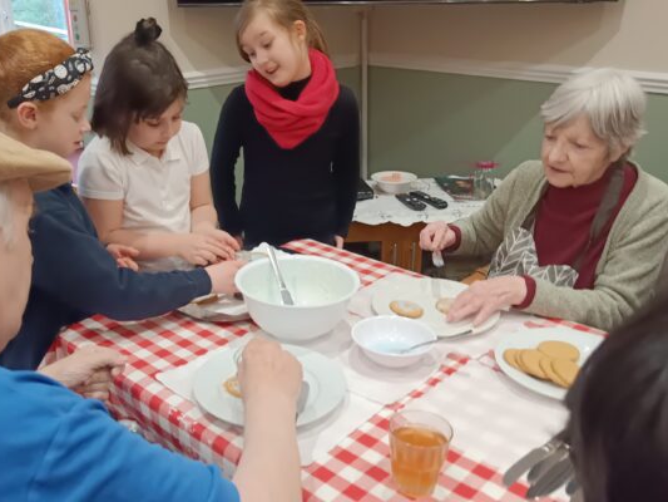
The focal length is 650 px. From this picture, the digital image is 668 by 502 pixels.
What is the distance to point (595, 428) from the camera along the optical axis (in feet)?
1.35

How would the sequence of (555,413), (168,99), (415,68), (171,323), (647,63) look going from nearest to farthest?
1. (555,413)
2. (171,323)
3. (168,99)
4. (647,63)
5. (415,68)

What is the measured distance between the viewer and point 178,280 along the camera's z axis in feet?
4.26

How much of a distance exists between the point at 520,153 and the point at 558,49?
53 cm

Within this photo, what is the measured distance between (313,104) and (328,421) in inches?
48.3

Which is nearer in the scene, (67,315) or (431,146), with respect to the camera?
(67,315)

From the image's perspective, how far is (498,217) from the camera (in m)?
1.85

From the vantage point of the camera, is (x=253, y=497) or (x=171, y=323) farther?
(x=171, y=323)

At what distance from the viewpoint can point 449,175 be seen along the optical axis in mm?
3648

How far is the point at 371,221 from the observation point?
2749 millimetres

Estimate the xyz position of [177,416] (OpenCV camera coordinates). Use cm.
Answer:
(-25, 26, 103)

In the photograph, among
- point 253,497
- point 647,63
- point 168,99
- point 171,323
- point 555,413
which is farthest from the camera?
point 647,63

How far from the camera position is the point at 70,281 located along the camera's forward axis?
122cm

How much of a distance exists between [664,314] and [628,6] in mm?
2928

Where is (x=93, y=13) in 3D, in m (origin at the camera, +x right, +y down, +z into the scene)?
(-1.07, -1.06, 2.86)

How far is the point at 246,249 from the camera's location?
7.31 feet

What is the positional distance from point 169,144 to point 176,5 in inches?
60.3

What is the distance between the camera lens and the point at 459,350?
48.0 inches

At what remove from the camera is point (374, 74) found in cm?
383

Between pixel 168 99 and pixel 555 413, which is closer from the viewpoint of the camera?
pixel 555 413

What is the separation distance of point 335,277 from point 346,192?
0.89 meters

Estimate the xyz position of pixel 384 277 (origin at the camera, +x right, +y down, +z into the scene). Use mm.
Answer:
(117, 63, 1515)

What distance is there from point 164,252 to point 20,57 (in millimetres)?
554
